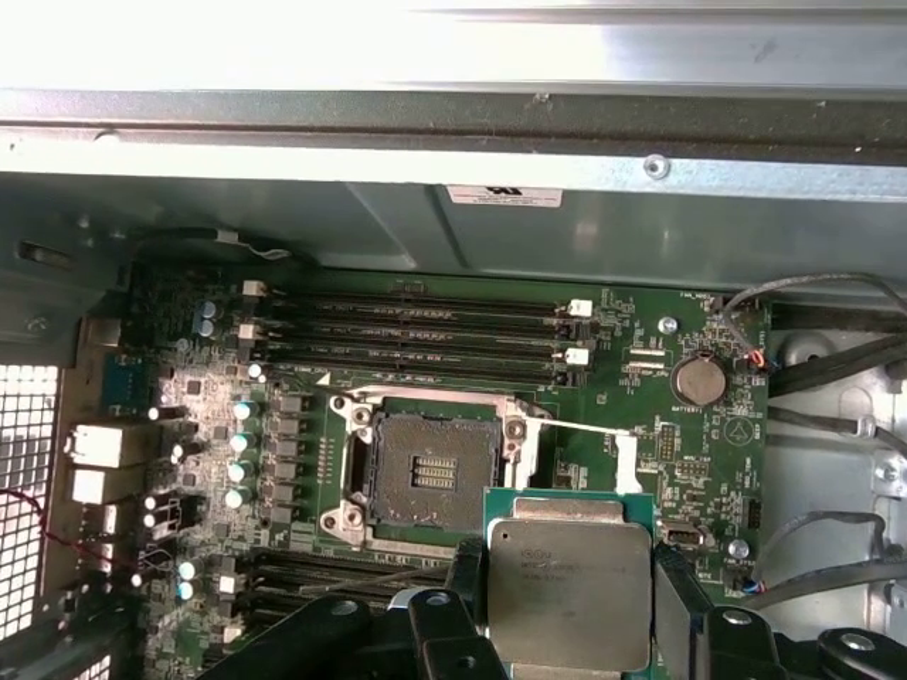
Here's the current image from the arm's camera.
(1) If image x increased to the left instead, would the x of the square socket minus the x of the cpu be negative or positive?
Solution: positive
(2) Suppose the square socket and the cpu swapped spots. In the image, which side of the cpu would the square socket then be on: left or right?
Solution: right
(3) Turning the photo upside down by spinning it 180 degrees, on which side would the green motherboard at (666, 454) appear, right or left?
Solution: left
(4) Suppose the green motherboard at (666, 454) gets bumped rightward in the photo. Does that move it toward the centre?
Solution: no
